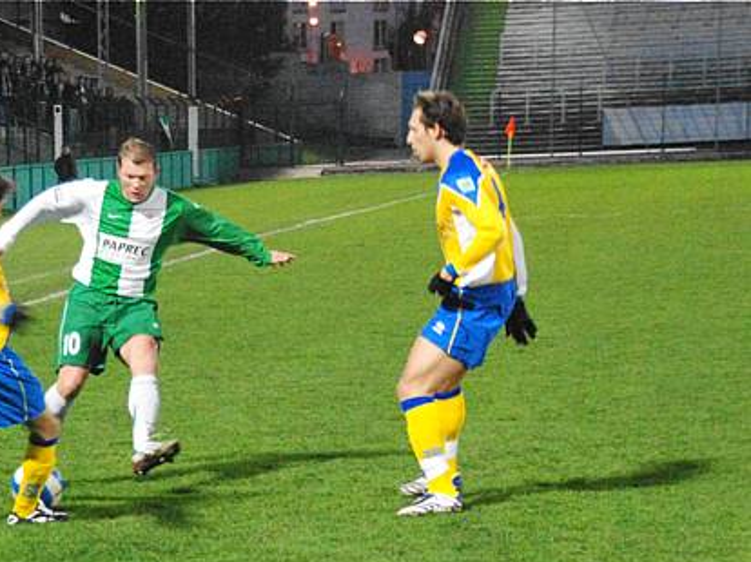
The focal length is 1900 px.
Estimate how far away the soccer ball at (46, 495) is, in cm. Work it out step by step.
Edges: (10, 487), (66, 487)
Actual span ≈ 26.9 cm
Span in the image = 66 - 10 = 56 px
Depth = focal length × actual span / span in the image = 1900 × 26.9 / 56 = 912.7 cm
